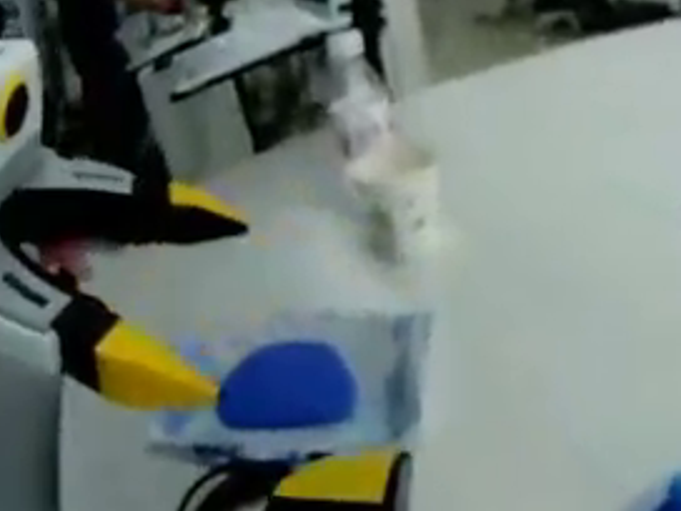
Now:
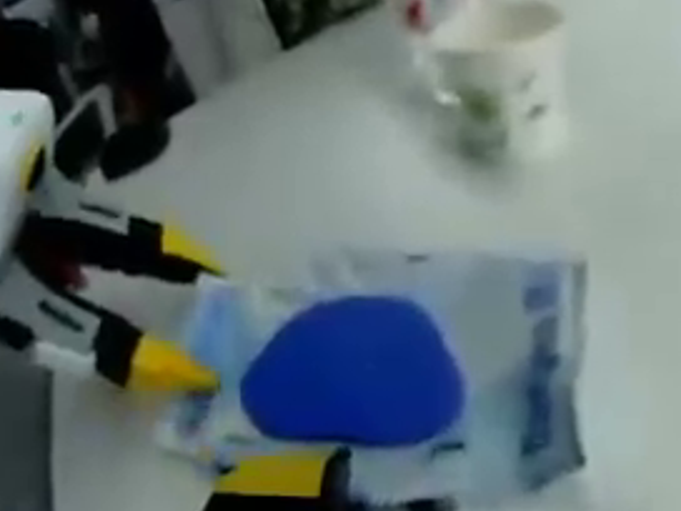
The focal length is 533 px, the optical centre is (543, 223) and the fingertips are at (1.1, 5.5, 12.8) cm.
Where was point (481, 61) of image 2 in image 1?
[379, 188]
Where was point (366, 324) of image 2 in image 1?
[299, 358]
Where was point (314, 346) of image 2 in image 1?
[263, 370]
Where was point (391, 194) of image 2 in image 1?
[321, 275]
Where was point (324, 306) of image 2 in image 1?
[271, 346]
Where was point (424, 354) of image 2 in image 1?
[332, 375]
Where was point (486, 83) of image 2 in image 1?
[383, 203]
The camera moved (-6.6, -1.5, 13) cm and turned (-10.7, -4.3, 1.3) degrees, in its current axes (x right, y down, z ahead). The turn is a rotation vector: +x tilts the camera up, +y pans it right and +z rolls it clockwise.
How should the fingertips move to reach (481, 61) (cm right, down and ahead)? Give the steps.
Same point in image 1: (379, 188)
Lens distortion: too large to triangulate
Depth ~ 26.0 cm
Right of the camera ~ -3.1 cm
Down from the camera ~ -8.2 cm
Offset = (right, down, depth) - fingertips = (-3.1, -8.2, 26.0) - (1.1, 5.5, 12.8) = (-4.2, -13.7, 13.2) cm
Between the fingers? no
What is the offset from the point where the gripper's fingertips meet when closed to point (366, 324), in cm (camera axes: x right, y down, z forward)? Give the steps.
Same point in image 1: (299, 358)
Lens distortion: too large to triangulate
Depth ~ 23.2 cm
Right of the camera ~ -8.1 cm
Down from the camera ~ 4.6 cm
Offset = (right, down, depth) - fingertips = (-8.1, 4.6, 23.2) - (1.1, 5.5, 12.8) = (-9.2, -0.9, 10.4) cm
Between the fingers? no
